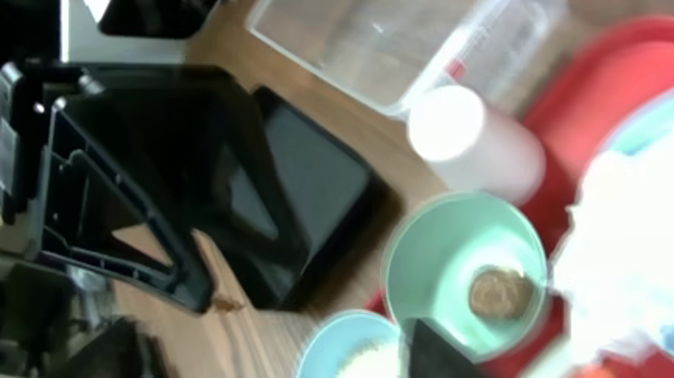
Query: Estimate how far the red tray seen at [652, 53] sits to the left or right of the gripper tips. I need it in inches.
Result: Right 10.8 in
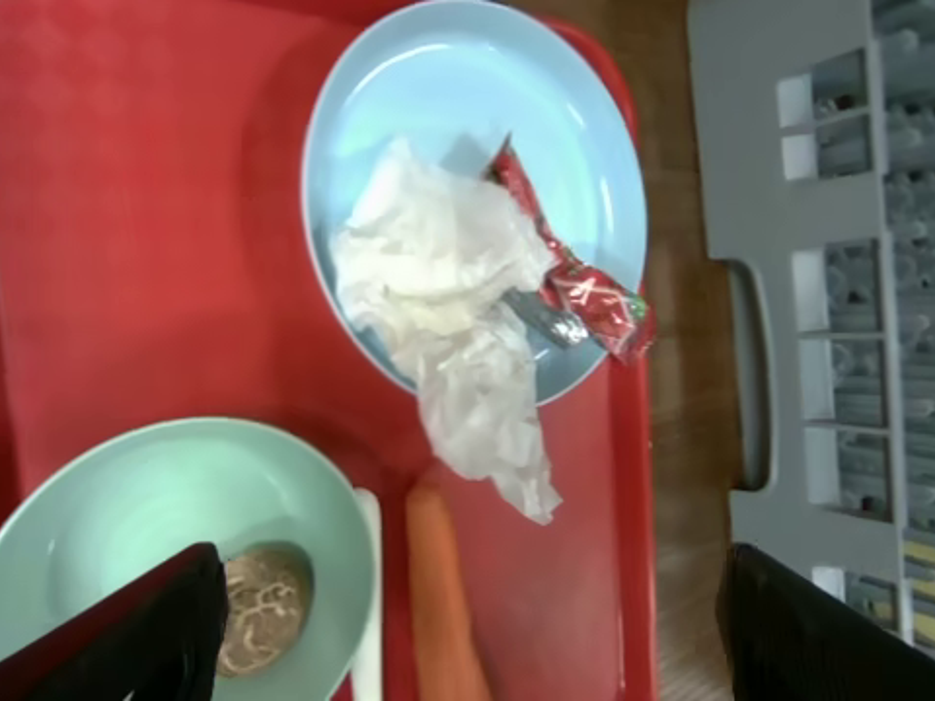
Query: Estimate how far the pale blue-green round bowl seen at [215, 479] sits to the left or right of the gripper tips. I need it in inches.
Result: Left 3.9 in
